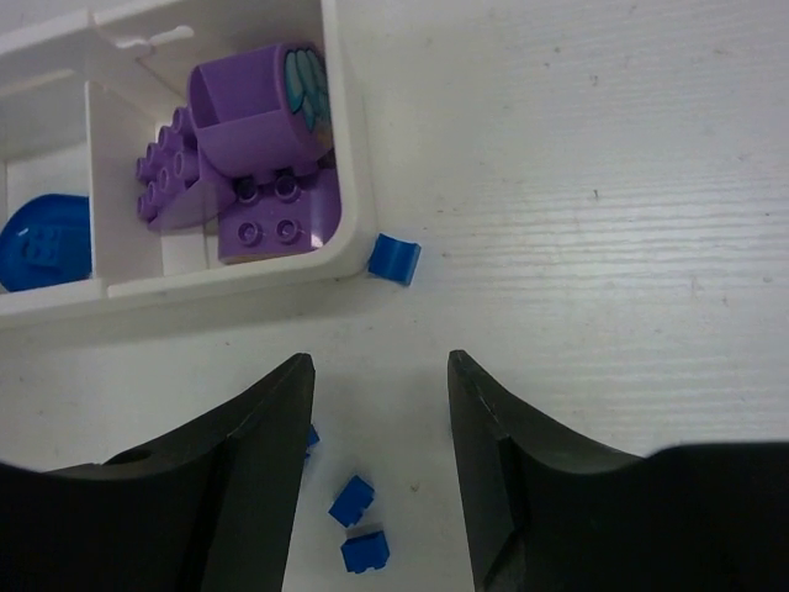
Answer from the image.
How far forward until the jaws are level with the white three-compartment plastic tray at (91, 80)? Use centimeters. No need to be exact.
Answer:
roughly 10 cm
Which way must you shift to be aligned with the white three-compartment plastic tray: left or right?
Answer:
left
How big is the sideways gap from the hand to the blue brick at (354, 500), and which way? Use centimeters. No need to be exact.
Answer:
left by 1 cm
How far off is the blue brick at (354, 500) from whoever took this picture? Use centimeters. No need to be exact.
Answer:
roughly 19 cm
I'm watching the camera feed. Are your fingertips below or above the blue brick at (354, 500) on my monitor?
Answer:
above
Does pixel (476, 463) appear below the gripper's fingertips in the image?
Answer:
yes
